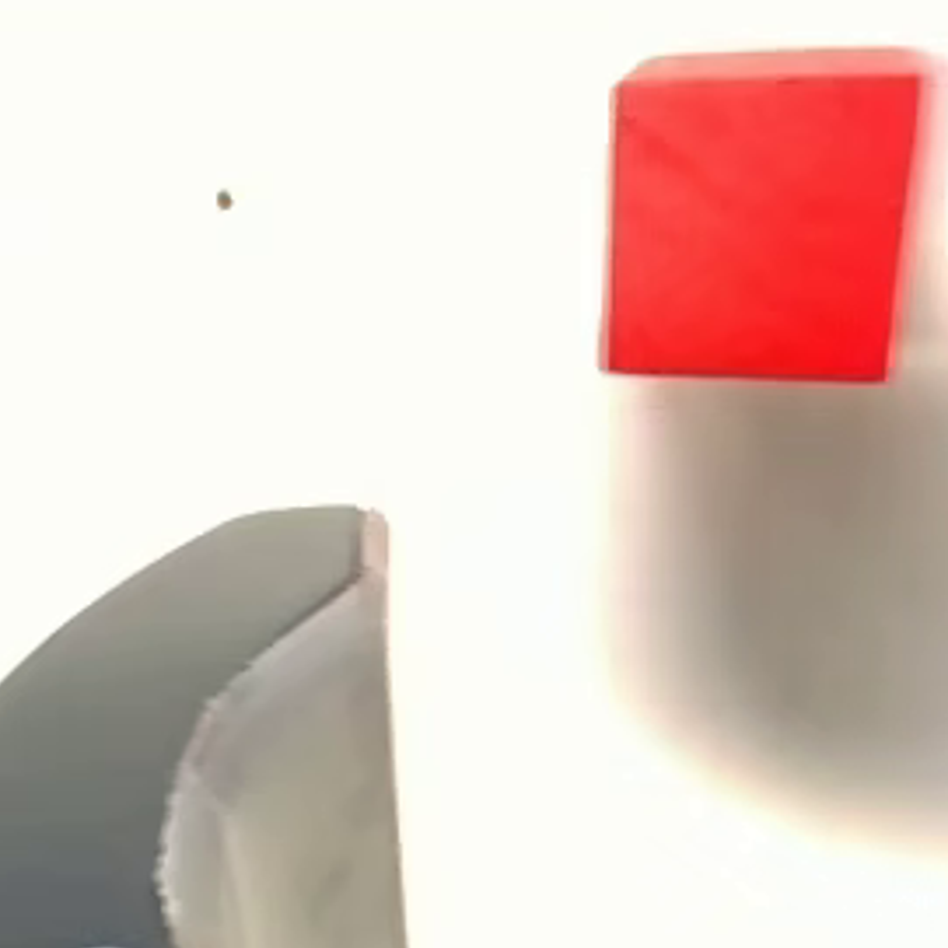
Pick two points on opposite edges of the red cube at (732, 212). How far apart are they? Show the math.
Physical size: about 4.0 cm
Endpoints: (610, 208), (914, 218)
Apparent size = sqrt((914 - 610)^2 + (218 - 208)^2) = 304 px
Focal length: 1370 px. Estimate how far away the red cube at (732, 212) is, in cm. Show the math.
Depth = focal length * physical size / apparent size = 1370 * 4.0 / 304 = 18.0 cm
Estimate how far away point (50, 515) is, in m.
0.29
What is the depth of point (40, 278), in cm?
26.6
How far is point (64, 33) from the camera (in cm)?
24.2
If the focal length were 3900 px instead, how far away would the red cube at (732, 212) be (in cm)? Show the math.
Depth = focal length * physical size / apparent size = 3900 * 4.0 / 304 = 51.3 cm
